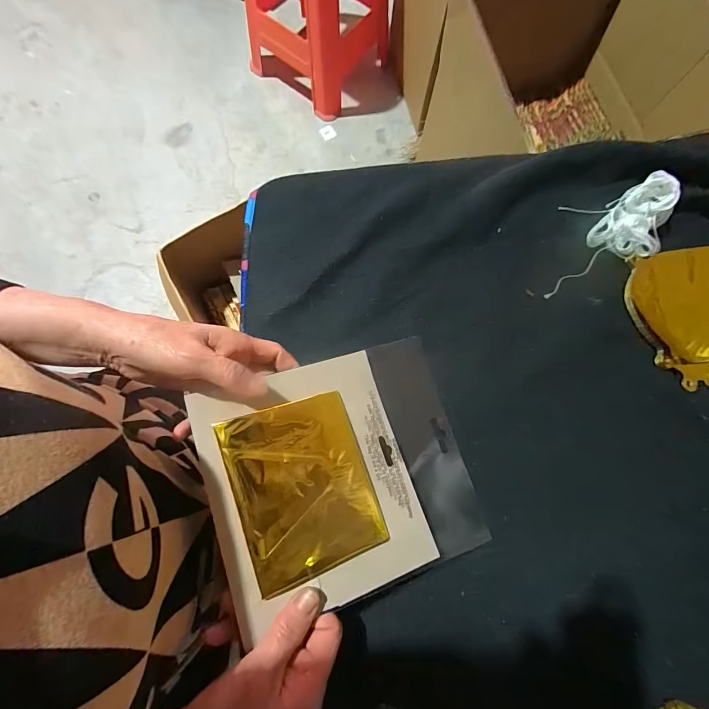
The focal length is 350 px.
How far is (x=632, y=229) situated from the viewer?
1.179ft

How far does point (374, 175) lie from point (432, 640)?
0.457 metres

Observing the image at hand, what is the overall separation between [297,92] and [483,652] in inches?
60.70

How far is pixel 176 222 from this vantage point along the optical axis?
1141 millimetres

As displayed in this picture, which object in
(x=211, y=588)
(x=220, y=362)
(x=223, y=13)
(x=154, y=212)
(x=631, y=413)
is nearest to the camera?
(x=220, y=362)

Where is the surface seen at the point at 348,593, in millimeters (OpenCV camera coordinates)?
(-5, 189, 282)

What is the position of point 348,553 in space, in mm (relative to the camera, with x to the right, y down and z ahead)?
(-5, 158, 283)

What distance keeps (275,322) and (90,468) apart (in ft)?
0.672

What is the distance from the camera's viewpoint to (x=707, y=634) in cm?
30.1

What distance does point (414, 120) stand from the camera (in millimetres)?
1284

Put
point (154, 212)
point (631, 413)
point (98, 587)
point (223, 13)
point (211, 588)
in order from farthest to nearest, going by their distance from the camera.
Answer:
point (223, 13) → point (154, 212) → point (631, 413) → point (211, 588) → point (98, 587)

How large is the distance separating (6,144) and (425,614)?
1739mm

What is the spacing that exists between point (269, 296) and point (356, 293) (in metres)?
0.092

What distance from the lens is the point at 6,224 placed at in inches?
44.35

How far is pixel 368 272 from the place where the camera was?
37.2 cm

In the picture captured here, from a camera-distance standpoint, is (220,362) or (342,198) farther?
(342,198)

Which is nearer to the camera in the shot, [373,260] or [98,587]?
[98,587]

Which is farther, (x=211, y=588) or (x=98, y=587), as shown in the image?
(x=211, y=588)

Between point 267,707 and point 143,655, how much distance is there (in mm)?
92

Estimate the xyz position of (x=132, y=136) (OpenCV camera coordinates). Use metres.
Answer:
(-0.701, -0.687, 1.120)

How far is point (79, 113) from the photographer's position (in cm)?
120.0

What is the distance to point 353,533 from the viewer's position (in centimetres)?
28.5

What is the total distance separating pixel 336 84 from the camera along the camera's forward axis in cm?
137.0
